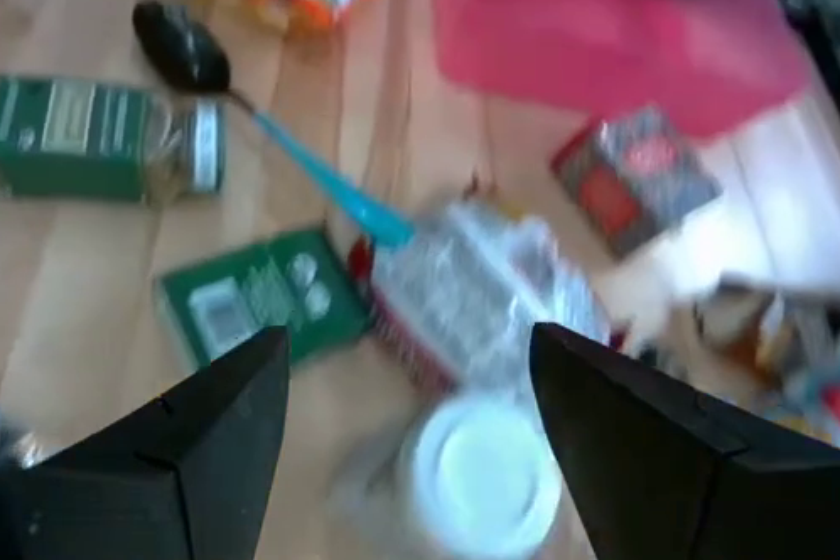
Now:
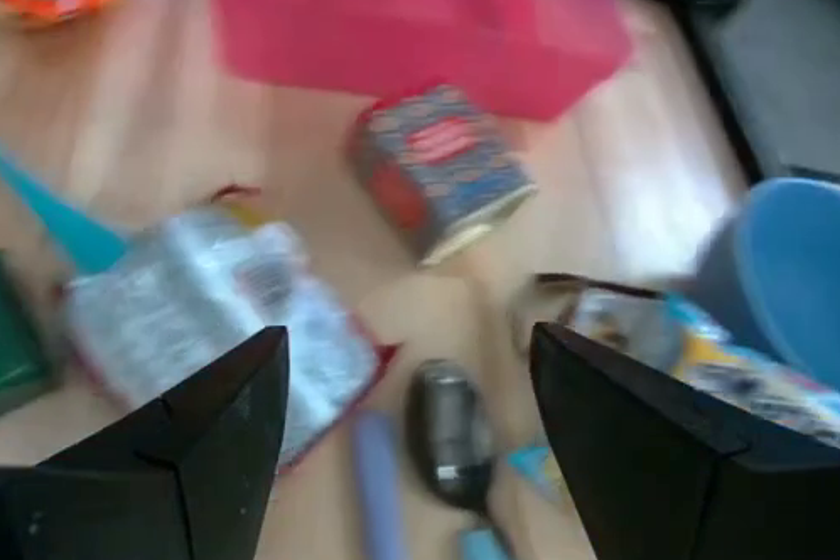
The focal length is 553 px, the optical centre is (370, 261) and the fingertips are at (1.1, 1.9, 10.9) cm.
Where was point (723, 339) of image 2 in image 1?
out of view
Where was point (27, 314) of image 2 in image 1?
[351, 280]
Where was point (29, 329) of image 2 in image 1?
[355, 293]
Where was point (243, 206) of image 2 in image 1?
[498, 200]
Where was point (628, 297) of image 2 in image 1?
[806, 299]
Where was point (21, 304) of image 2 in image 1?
[346, 270]
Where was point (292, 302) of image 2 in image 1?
[555, 285]
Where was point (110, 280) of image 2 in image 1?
[410, 256]
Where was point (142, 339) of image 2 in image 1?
[445, 307]
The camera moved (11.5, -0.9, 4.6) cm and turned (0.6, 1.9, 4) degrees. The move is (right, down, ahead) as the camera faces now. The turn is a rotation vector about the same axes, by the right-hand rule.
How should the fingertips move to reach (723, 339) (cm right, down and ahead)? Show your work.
Match in image 1: out of view, so can't triangulate
Depth by eye ≈ 21.8 cm
Right of the camera ≈ 14.1 cm
Down from the camera ≈ 3.1 cm
From the fingertips = (right, down, depth) − fingertips = (14.1, 3.1, 21.8) − (1.1, 1.9, 10.9) = (13.0, 1.2, 10.9) cm
Between the fingers? no
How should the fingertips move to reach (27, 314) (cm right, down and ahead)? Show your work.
Match in image 1: (351, 280)
Lens distortion: small
Without the rotation = (351, 280) rotated by (-0.6, -1.9, -4) degrees = (334, 288)
Disparity in x = 334 − 27 = 307 px
Pixels from centre = 334 − 370 = -36 px
Depth = (focal length × move right − pixels from centre × move ahead) / disparity = (553 × 11.5 − (-36) × 4.6) / 307 = (6359.5 − (-165.6)) / 307 = 6525.1 / 307 = 21.3 cm
Right of the camera ≈ -13.4 cm
Down from the camera ≈ 2.1 cm
From the fingertips = (right, down, depth) − fingertips = (-13.4, 2.1, 21.3) − (1.1, 1.9, 10.9) = (-14.5, 0.2, 10.4) cm
Between the fingers? no
